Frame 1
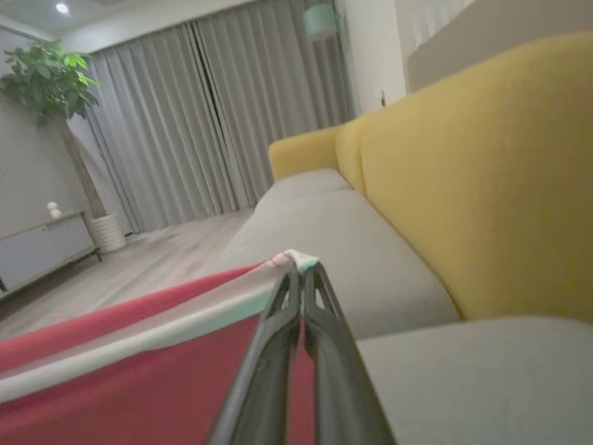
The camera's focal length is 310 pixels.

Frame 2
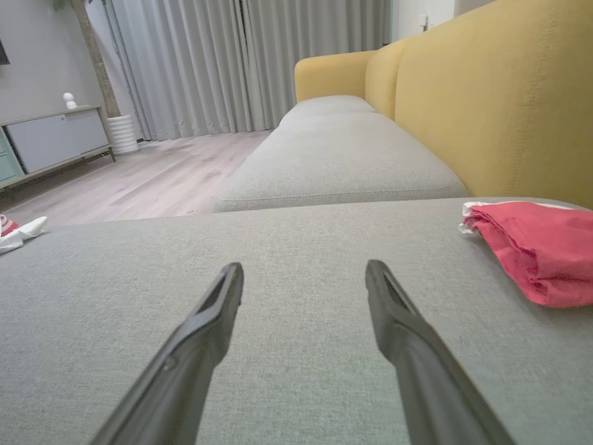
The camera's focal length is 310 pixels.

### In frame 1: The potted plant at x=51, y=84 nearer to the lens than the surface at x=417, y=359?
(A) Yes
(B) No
(B) No

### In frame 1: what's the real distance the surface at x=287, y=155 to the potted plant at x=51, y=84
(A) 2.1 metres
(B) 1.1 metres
(A) 2.1 metres

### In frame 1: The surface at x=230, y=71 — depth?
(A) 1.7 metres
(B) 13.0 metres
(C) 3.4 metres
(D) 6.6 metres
(C) 3.4 metres

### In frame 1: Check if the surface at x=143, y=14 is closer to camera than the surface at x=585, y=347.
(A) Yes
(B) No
(B) No

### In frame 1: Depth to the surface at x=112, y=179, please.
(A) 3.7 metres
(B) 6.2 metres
(A) 3.7 metres

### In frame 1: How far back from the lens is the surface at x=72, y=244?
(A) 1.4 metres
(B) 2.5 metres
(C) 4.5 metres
(B) 2.5 metres

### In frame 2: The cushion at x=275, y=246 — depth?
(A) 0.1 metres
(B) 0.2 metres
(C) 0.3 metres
(C) 0.3 metres

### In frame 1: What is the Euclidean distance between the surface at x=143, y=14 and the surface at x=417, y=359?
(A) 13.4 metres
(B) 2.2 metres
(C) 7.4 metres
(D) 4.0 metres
(D) 4.0 metres

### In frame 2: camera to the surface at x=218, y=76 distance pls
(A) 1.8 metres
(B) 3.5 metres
(B) 3.5 metres

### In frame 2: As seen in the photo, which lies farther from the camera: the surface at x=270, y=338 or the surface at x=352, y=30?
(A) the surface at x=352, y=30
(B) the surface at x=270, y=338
(A) the surface at x=352, y=30

